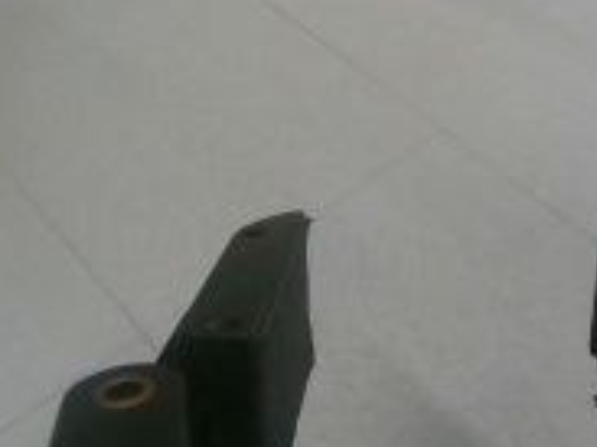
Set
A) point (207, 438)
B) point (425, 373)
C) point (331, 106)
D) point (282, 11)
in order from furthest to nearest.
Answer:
1. point (282, 11)
2. point (331, 106)
3. point (425, 373)
4. point (207, 438)

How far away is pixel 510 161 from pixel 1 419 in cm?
13.0

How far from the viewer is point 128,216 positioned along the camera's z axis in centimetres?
17.7

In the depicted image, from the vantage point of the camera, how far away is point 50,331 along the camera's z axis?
15.9cm

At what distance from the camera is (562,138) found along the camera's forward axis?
0.184 metres

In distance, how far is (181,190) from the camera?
7.11 inches

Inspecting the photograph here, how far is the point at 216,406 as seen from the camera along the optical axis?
7.4 cm

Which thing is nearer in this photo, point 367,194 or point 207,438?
point 207,438

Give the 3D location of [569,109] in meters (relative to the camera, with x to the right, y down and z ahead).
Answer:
(0.076, -0.032, 0.191)

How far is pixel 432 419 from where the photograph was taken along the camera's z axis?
0.140 metres

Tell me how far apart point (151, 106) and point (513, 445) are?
0.129 meters

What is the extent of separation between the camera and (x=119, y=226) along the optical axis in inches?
6.90

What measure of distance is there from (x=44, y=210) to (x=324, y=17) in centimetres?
10.1

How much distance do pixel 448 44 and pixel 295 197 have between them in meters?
0.074

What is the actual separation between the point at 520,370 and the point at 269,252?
8.0cm

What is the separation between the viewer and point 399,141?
0.187 metres

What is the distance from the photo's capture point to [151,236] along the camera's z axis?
0.173 meters

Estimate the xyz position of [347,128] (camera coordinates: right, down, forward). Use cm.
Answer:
(1.4, -2.5, 19.1)

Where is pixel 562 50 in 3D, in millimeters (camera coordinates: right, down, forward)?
(80, -52, 207)

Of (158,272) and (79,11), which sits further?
(79,11)

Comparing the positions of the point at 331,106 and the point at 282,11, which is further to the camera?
the point at 282,11

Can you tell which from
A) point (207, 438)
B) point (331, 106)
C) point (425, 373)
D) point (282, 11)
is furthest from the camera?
point (282, 11)

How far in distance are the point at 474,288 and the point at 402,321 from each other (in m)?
0.019
